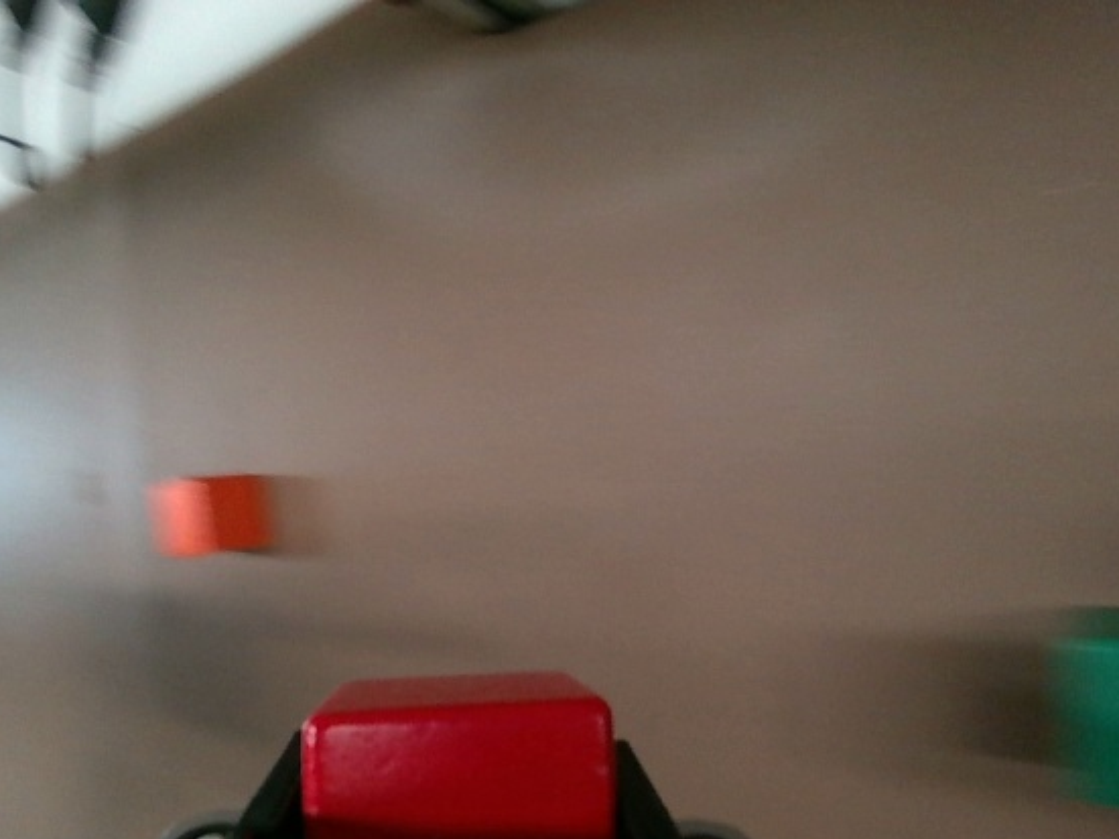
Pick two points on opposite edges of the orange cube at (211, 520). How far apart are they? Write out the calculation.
Actual span ≈ 5.3 cm
Edge pixels: (207, 478), (214, 551)
Span in the image = √((214 − 207)² + (551 − 478)²) = 73 px
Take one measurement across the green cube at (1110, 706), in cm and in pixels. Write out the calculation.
Actual span ≈ 6.3 cm
Edge pixels: (1110, 608), (1110, 805)
Span in the image = 805 − 608 = 197 px
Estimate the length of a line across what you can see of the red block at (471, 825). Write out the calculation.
Actual span ≈ 4.9 cm
Edge pixels: (308, 828), (614, 823)
Span in the image = √((614 − 308)² + (828 − 823)²) = 306 px
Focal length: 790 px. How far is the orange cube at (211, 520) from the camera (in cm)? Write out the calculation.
Depth = focal length × actual span ÷ span in the image = 790 × 5.3 ÷ 73 = 57.4 cm
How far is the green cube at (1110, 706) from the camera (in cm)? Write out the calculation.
Depth = focal length × actual span ÷ span in the image = 790 × 6.3 ÷ 197 = 25.3 cm
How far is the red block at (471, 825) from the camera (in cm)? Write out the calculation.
Depth = focal length × actual span ÷ span in the image = 790 × 4.9 ÷ 306 = 12.7 cm
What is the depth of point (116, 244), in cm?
72.6
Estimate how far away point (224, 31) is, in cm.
59.0
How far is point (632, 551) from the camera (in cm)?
38.2
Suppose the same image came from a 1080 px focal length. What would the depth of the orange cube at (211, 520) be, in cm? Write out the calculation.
Depth = focal length × actual span ÷ span in the image = 1080 × 5.3 ÷ 73 = 78.4 cm
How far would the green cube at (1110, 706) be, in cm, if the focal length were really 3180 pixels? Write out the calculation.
Depth = focal length × actual span ÷ span in the image = 3180 × 6.3 ÷ 197 = 101.7 cm
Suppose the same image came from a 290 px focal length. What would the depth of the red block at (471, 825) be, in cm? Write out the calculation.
Depth = focal length × actual span ÷ span in the image = 290 × 4.9 ÷ 306 = 4.6 cm
